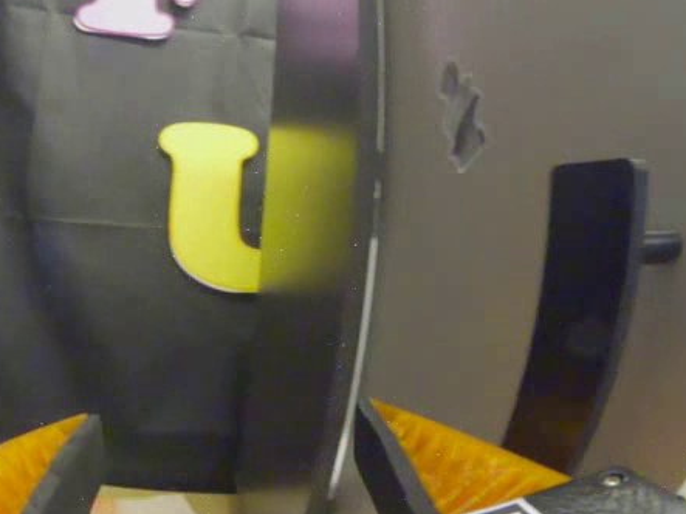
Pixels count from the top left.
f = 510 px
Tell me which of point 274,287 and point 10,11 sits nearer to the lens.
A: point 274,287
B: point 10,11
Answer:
A: point 274,287
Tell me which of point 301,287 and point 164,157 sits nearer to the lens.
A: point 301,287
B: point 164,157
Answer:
A: point 301,287
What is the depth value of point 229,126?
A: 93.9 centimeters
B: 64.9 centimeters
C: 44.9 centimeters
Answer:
A: 93.9 centimeters
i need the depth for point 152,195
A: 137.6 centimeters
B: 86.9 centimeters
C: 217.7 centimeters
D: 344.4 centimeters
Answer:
B: 86.9 centimeters
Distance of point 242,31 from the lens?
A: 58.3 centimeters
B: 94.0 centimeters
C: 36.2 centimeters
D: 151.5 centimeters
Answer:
B: 94.0 centimeters
